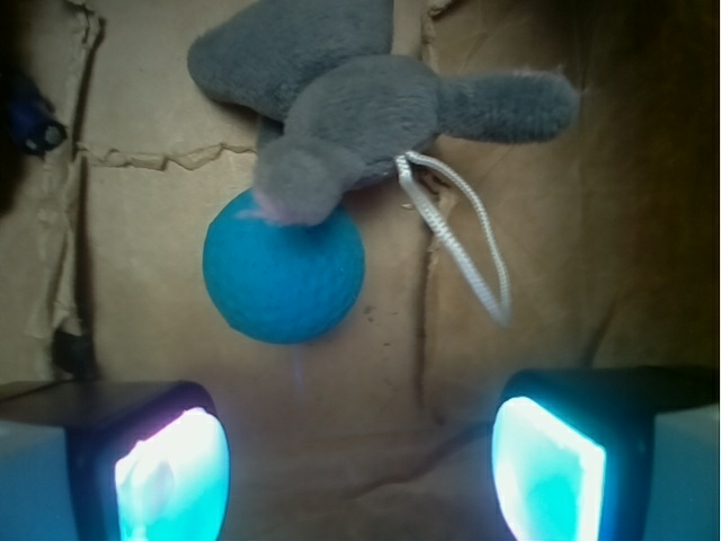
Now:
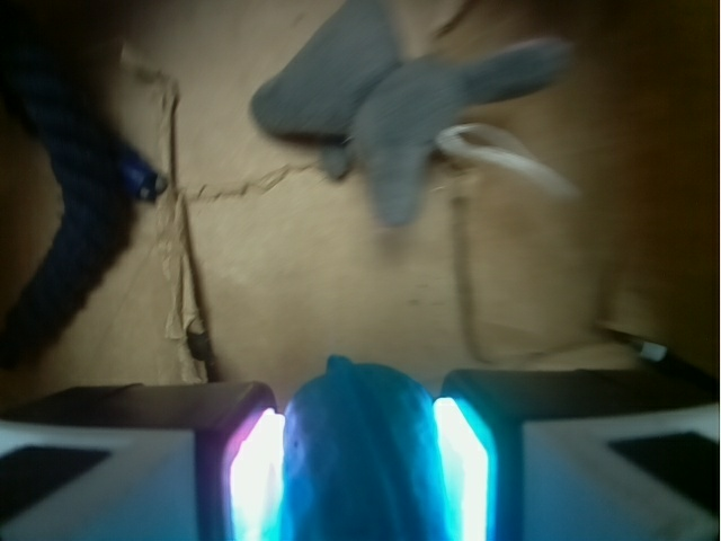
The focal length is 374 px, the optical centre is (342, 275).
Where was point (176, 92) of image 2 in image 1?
[100, 31]
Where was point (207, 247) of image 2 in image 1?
[106, 227]
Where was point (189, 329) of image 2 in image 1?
[62, 328]
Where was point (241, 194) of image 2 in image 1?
[159, 168]
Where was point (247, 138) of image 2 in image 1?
[178, 99]
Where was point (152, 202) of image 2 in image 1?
[41, 158]
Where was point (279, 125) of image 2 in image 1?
[210, 85]
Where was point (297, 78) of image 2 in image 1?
[243, 27]
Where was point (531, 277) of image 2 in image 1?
[495, 327]
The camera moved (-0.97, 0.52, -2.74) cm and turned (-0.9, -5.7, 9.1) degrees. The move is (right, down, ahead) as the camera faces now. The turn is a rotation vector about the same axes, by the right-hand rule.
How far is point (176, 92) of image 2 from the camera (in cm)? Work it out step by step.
In image 1: (100, 31)
Lens distortion: too large to triangulate
Estimated depth: about 13.5 cm
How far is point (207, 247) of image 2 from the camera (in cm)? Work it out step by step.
In image 1: (106, 227)
Lens distortion: too large to triangulate
Estimated depth: about 14.3 cm
